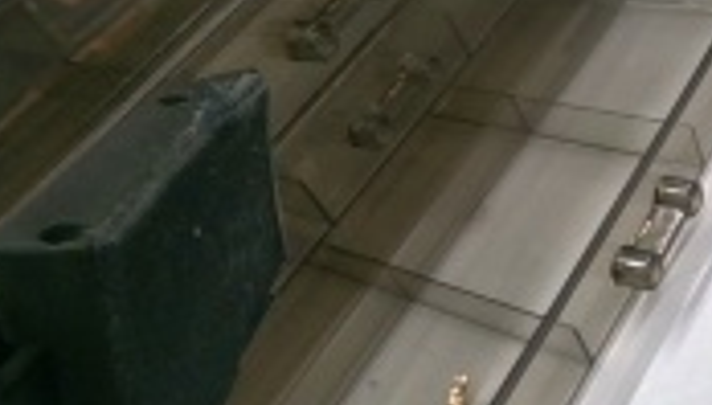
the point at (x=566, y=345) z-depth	8.7 inches
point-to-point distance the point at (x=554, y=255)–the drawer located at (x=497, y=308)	0.9 inches
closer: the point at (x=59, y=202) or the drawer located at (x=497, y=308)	the point at (x=59, y=202)
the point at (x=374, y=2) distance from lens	9.9 inches
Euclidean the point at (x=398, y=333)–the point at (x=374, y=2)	3.8 inches
